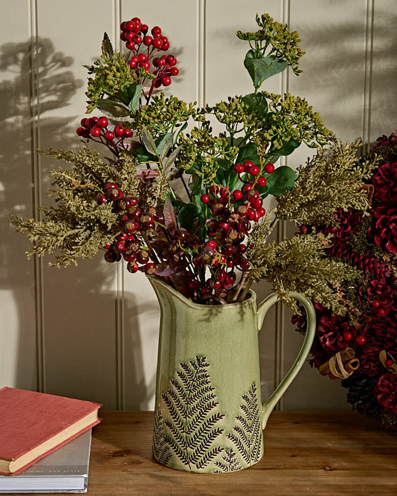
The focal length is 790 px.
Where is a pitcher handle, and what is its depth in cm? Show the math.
Pixel: (301, 354)
Opposite edges: (263, 428), (298, 292)
Size in pixels = sqrt((298 - 263)^2 + (428 - 292)^2) = 140 px
Actual size: about 19.0 cm
Distance from the camera = focal length * actual size / size in pixels = 790 * 19.0 / 140 = 107.2 cm
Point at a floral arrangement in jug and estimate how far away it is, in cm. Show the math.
Pixel: (199, 177)
Opposite edges: (41, 152), (365, 207)
Size in pixels = sqrt((365 - 41)^2 + (207 - 152)^2) = 329 px
Actual size: about 41.5 cm
Distance from the camera = focal length * actual size / size in pixels = 790 * 41.5 / 329 = 99.7 cm
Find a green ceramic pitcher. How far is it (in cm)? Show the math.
Pixel: (213, 382)
Opposite edges: (201, 472), (224, 306)
Size in pixels = sqrt((224 - 201)^2 + (472 - 306)^2) = 168 px
Actual size: about 21.5 cm
Distance from the camera = focal length * actual size / size in pixels = 790 * 21.5 / 168 = 101.1 cm
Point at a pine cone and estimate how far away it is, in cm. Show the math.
Pixel: (360, 261)
Opposite edges: (330, 248), (389, 274)
Size in pixels = sqrt((389 - 330)^2 + (274 - 248)^2) = 64 px
Actual size: about 9.2 cm
Distance from the camera = focal length * actual size / size in pixels = 790 * 9.2 / 64 = 113.6 cm
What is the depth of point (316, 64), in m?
1.233
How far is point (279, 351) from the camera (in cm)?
127.4
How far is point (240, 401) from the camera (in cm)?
102.0
